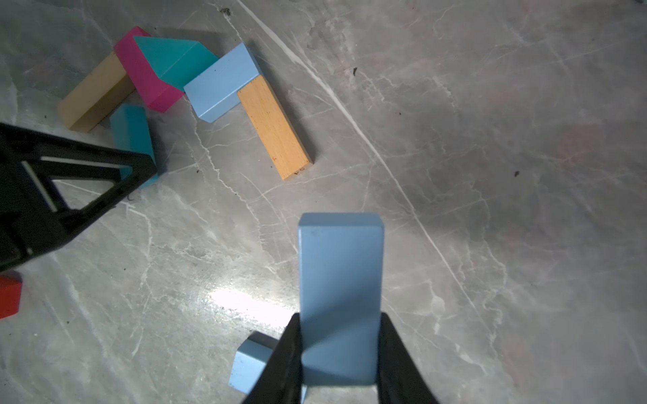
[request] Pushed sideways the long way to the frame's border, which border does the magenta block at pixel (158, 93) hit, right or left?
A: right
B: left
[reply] A
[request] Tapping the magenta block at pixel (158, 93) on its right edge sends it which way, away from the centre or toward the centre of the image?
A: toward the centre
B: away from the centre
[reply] B
